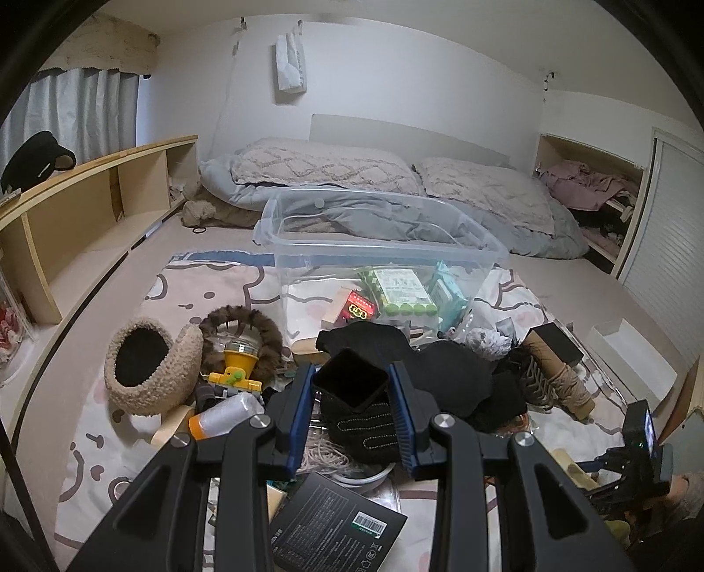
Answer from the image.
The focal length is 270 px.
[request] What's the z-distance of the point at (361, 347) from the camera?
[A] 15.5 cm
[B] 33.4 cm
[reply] [B] 33.4 cm
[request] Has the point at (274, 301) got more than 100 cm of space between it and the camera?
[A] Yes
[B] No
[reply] [B] No
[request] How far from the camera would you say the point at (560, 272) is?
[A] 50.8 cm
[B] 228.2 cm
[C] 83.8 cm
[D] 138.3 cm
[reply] [C] 83.8 cm
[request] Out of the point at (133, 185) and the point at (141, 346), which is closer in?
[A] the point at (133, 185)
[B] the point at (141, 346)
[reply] [B] the point at (141, 346)
